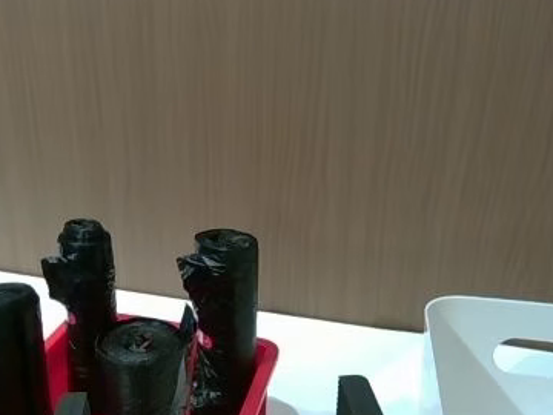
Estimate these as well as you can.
point (275, 76) to point (346, 252) dist (mm): 188
farthest of point (341, 215) and point (516, 29): point (341, 215)
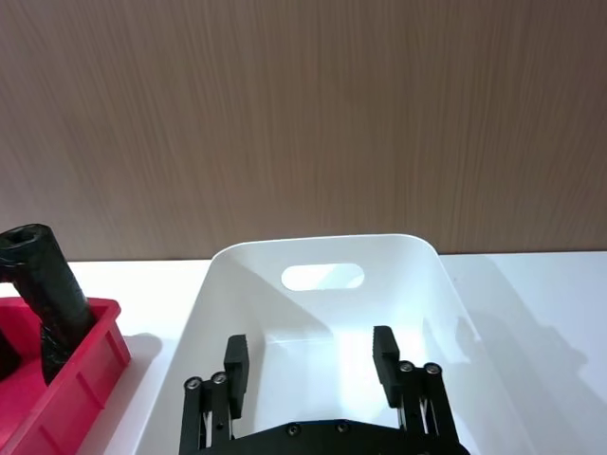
point (34, 353) to point (292, 336) dist (mm): 278
farthest of point (30, 430) and point (253, 359): point (253, 359)
